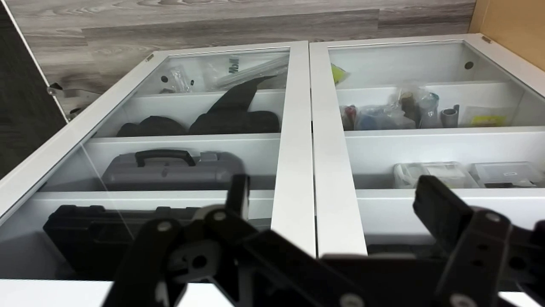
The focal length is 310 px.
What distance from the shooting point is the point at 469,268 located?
0.271 feet

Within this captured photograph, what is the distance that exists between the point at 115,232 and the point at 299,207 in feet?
1.231

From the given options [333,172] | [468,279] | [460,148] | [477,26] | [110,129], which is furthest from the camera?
[477,26]

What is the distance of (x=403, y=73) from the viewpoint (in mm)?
1208

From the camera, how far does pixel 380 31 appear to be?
1268mm

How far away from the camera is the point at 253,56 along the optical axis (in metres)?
1.219

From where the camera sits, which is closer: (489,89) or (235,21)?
(489,89)

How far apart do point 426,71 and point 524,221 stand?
784 millimetres

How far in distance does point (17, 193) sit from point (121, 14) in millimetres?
966

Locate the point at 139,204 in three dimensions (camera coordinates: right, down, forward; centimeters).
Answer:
(-26.7, 9.8, 61.8)

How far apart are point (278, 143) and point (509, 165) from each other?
55.2 centimetres

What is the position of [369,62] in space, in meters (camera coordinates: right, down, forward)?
(0.363, -0.352, 1.190)

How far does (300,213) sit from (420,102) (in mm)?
637

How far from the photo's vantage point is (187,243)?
109 mm

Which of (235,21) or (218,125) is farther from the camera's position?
(235,21)

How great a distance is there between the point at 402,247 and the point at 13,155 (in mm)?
2121

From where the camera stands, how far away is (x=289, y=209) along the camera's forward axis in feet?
1.579

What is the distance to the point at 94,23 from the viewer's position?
132.8 cm

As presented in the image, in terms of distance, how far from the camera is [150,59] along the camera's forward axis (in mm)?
1212

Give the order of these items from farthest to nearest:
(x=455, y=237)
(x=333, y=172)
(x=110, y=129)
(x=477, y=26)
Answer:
(x=477, y=26), (x=110, y=129), (x=333, y=172), (x=455, y=237)

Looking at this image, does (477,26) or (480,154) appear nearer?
(480,154)

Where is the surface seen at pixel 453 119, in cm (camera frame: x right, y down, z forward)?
(54.9, -10.7, 96.0)

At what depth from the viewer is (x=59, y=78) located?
4.874ft
